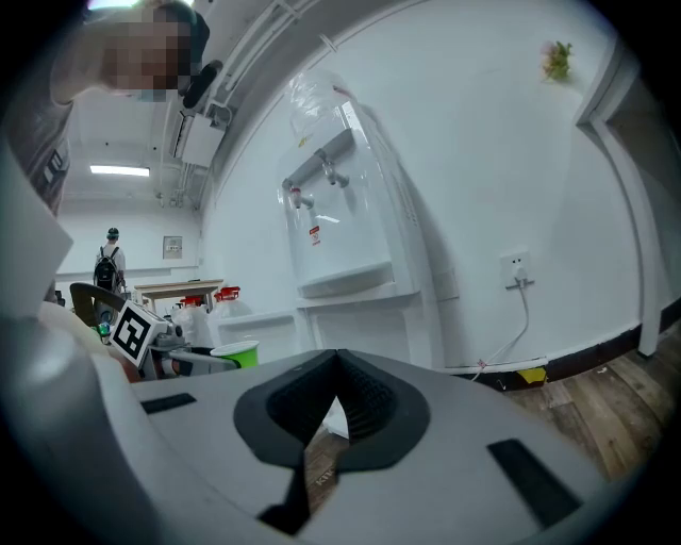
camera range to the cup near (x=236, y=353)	17.7 centimeters
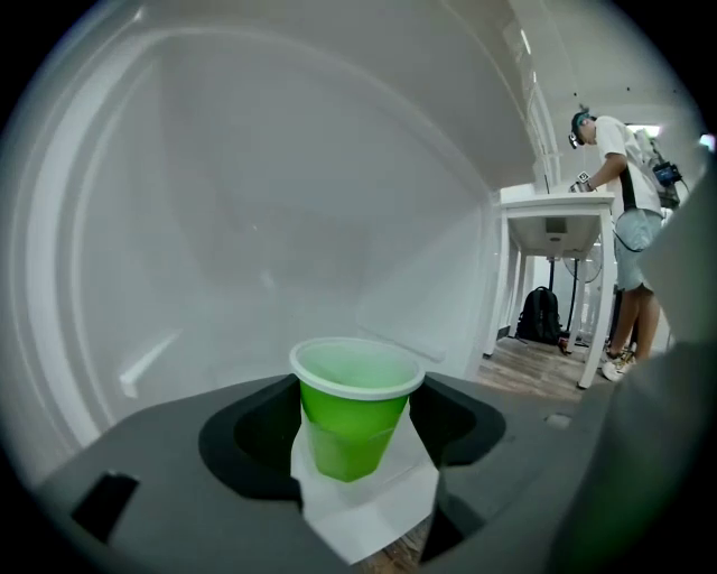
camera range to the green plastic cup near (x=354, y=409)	6.0 centimeters
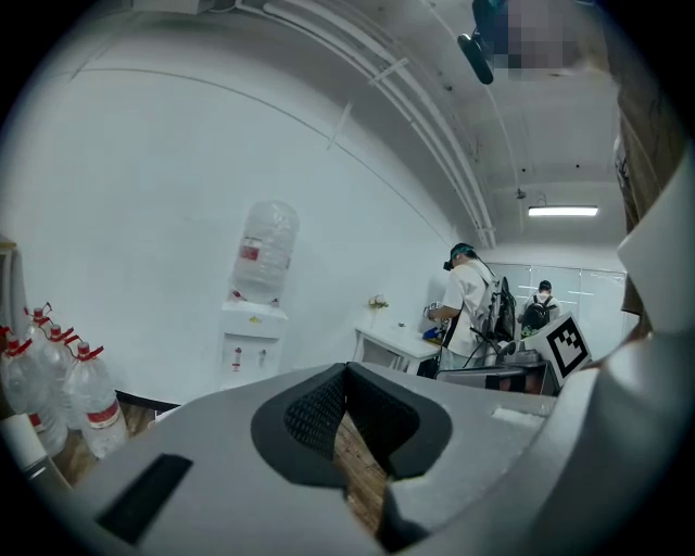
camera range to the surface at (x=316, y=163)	110.6 centimeters
